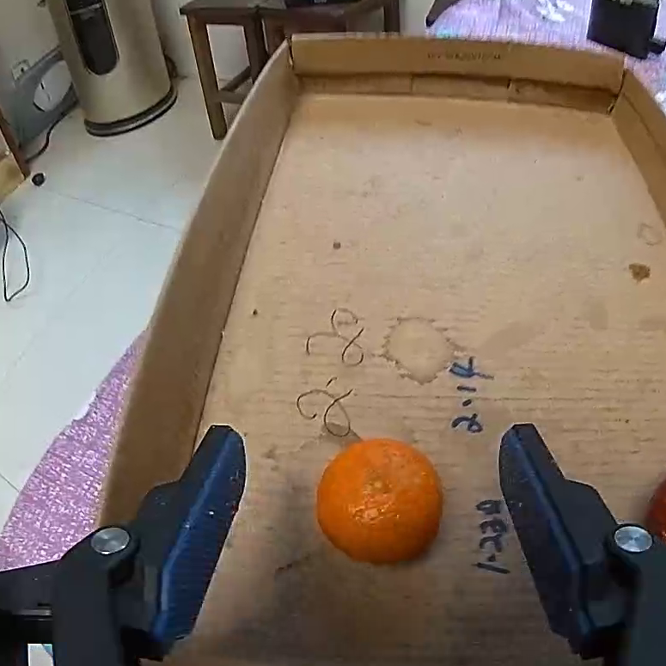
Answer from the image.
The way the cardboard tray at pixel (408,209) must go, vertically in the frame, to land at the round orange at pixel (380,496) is down.
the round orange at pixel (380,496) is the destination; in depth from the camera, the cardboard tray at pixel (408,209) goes closer
